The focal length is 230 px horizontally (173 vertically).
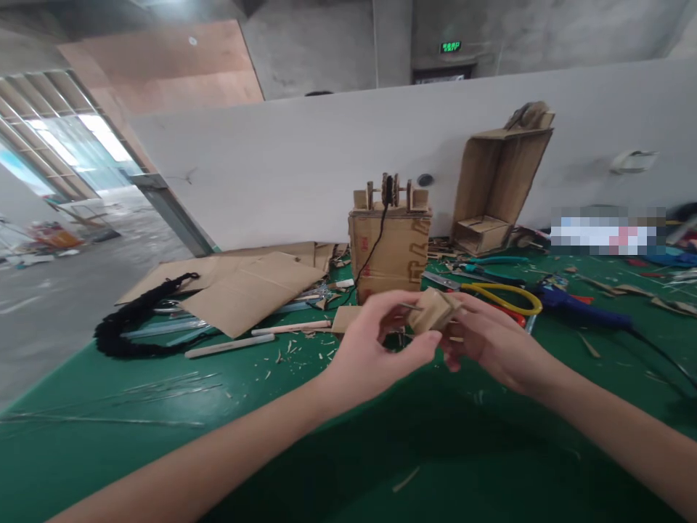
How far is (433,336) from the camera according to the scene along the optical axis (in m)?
0.184

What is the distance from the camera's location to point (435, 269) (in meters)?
0.481

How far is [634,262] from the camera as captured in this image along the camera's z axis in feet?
1.361

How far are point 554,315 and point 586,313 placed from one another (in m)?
0.040

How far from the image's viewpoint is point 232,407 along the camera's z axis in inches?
10.74

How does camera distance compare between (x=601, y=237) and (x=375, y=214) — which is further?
(x=601, y=237)

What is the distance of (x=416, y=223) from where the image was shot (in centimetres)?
26.8

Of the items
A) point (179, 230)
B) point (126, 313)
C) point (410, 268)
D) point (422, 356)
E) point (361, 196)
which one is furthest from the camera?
point (179, 230)

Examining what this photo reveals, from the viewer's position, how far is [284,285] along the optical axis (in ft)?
1.455

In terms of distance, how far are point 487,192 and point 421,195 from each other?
0.271 metres

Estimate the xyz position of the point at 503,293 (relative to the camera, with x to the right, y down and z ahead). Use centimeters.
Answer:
(26.6, 7.3, 37.7)

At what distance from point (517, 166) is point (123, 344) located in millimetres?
759

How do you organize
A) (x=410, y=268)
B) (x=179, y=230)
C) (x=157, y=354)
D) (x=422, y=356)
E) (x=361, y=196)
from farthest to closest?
(x=179, y=230)
(x=157, y=354)
(x=410, y=268)
(x=361, y=196)
(x=422, y=356)

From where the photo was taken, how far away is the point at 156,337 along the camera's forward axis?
38.6 centimetres

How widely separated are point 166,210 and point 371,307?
0.611 metres

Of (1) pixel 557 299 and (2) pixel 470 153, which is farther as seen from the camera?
(2) pixel 470 153

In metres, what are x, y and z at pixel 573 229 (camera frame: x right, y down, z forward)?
(0.506, -0.095, 0.486)

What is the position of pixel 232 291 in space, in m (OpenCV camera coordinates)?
(-0.223, 0.078, 0.453)

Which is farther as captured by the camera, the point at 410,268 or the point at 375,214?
the point at 410,268

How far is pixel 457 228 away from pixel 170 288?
659 millimetres

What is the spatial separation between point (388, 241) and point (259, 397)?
296mm

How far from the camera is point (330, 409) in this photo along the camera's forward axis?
181 mm

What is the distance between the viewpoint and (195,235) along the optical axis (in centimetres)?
60.9
